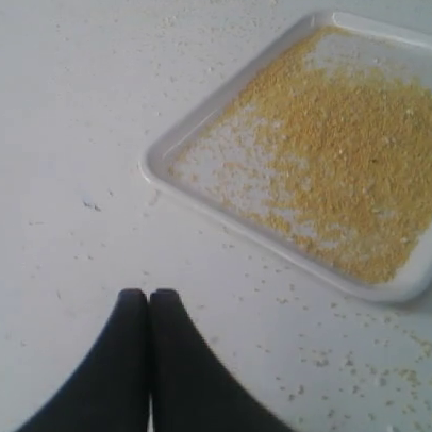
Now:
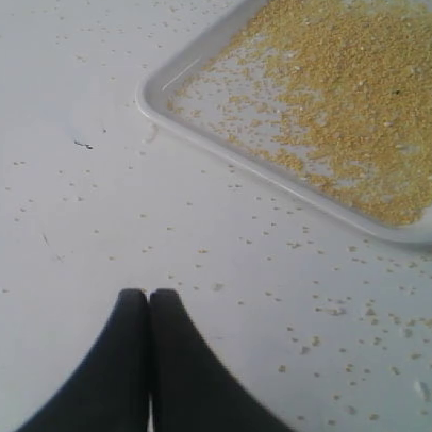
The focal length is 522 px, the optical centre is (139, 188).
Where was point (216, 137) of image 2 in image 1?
[212, 200]
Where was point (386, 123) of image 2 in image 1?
[364, 190]
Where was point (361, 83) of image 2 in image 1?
[341, 152]
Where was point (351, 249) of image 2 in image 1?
[333, 305]
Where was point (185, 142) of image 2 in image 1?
[184, 204]
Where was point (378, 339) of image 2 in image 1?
[356, 388]
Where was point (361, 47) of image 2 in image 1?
[341, 118]
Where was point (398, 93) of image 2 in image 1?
[374, 161]
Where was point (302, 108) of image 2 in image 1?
[289, 174]
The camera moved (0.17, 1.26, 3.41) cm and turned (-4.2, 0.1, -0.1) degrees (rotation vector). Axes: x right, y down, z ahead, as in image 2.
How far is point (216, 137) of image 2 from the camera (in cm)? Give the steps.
Same point in image 1: (212, 200)
Lens distortion: small
With the camera's turn undone = (212, 200) rotated by (4.2, -0.1, 0.1) degrees = (211, 162)
Parallax in y = 162 - 137 = 25 px
Pixels from centre = 162 - 188 = -26 px
Depth = (focal length * move down - pixels from centre * move ahead) / parallax = (522 * 1.26 - (-26) * 3.41) / 25 = (657.72 - (-88.66)) / 25 = 746.38 / 25 = 29.9 cm
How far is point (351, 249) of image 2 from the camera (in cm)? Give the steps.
Same point in image 1: (333, 305)
Lens distortion: small
With the camera's turn undone = (333, 305) rotated by (4.2, -0.1, 0.1) degrees = (329, 266)
Parallax in x = 329 - 351 = -22 px
Pixels from centre = 329 - 139 = 190 px
Depth = (focal length * move right - pixels from centre * move ahead) / parallax = (522 * 0.17 - 190 * 3.41) / (-22) = (88.74 - 647.9) / (-22) = -559.16 / (-22) = 25.4 cm
